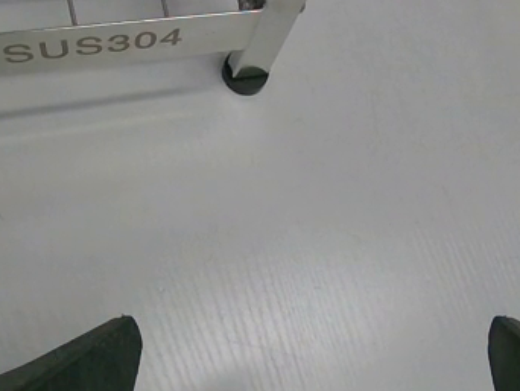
Prompt: How far must the jaws travel forward to reach the level of the dish rack located at (248, 32)?
Response: 150 millimeters.

Prompt: How far apart sideways are the gripper tips and the dish rack located at (248, 32), and in what direction?
Response: Left: 28 millimeters.

